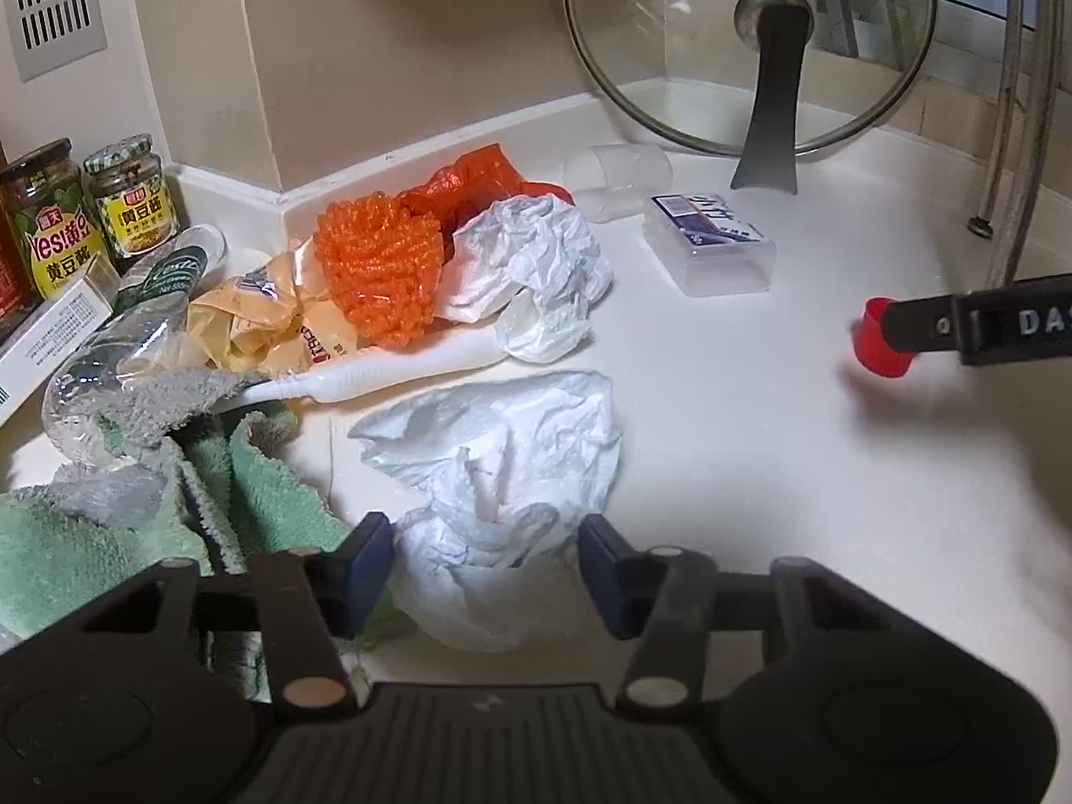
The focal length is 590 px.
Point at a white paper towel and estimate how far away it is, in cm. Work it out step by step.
Pixel: (508, 461)
Edges: (475, 384), (523, 642)
Apparent span = √((523 − 475)² + (642 − 384)²) = 262 px
Physical span ≈ 7.8 cm
Depth = focal length × physical span ÷ apparent span = 590 × 7.8 ÷ 262 = 17.6 cm
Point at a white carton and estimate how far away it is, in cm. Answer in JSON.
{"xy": [41, 344], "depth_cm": 23.1}
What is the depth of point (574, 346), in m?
0.267
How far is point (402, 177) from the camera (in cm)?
36.3
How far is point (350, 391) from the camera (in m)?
0.239
